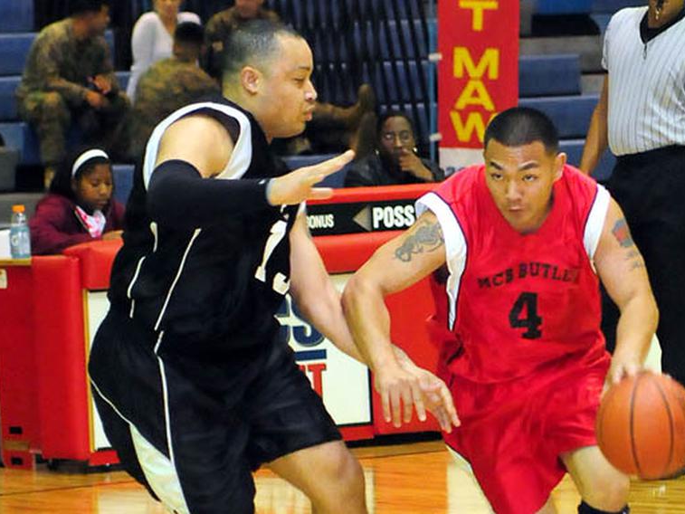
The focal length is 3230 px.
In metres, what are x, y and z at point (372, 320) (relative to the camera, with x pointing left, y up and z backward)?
(-0.08, -0.18, -9.00)

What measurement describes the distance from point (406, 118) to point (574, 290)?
990cm

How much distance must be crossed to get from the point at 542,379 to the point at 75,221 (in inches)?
290

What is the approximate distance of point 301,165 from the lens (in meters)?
23.3

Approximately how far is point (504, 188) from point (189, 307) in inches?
39.9

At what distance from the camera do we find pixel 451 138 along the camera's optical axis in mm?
16484

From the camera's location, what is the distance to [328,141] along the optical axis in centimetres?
2366

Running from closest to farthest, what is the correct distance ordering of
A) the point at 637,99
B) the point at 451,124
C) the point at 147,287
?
the point at 147,287, the point at 637,99, the point at 451,124

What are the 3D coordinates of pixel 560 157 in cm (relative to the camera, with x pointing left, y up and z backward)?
(-63, 29, -936)

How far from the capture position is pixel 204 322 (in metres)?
8.78

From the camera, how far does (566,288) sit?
9.35m

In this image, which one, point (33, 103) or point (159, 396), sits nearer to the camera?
point (159, 396)

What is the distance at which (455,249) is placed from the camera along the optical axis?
30.6 ft

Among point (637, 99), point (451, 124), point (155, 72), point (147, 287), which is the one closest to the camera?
point (147, 287)

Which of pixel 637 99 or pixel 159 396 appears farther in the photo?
pixel 637 99

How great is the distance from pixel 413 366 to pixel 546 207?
0.74 m

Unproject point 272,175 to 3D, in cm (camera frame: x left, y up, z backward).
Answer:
(19, 23, -896)

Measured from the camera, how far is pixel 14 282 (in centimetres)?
1491

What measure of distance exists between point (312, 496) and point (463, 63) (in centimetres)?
752

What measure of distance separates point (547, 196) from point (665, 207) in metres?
4.10

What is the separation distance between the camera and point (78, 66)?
21759mm

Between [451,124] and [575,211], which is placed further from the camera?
[451,124]

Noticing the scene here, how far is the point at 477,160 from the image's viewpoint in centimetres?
1629
